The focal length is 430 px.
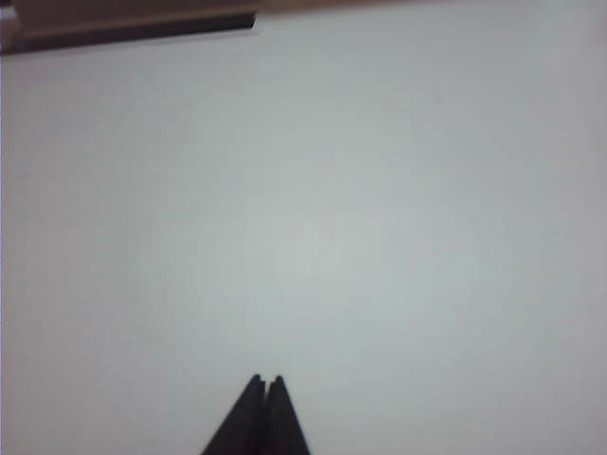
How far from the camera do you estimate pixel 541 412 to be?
21.9cm

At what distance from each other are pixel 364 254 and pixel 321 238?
0.034 meters

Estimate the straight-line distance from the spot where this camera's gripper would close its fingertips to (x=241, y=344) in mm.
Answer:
174

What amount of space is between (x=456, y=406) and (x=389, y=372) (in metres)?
0.038

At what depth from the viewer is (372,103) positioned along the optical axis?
1.418 ft

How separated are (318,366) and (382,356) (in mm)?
37

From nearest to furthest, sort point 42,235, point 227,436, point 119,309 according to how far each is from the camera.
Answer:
point 227,436 < point 119,309 < point 42,235

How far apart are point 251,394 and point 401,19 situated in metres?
0.576

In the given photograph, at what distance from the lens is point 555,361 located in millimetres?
237

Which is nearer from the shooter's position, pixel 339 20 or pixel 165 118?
pixel 165 118

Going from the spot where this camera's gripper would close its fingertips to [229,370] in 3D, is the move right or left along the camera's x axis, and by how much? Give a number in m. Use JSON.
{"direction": "left", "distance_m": 0.037}

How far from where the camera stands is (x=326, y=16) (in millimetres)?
591

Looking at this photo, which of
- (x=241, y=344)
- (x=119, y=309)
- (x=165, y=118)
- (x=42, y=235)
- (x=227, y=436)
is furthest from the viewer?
(x=165, y=118)

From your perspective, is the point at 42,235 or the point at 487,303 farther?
the point at 42,235

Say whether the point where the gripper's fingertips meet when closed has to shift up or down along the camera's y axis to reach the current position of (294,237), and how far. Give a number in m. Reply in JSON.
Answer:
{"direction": "up", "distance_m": 0.029}

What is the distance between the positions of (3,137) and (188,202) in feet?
0.858

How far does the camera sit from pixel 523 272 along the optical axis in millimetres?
278

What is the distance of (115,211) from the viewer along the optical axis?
360 mm

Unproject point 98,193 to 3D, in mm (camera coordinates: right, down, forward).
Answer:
(-184, -28, 379)

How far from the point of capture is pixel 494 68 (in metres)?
0.453

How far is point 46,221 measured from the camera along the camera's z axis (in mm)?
361

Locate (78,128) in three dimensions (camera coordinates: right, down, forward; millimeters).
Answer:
(-244, -104, 459)

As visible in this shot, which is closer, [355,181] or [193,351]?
[193,351]

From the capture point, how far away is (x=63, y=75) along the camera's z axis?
1.811 ft

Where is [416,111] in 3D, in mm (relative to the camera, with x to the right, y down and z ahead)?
(104, -110, 415)

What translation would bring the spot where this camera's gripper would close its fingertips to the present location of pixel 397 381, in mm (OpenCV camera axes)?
(58, 48, 142)

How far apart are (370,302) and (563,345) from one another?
110mm
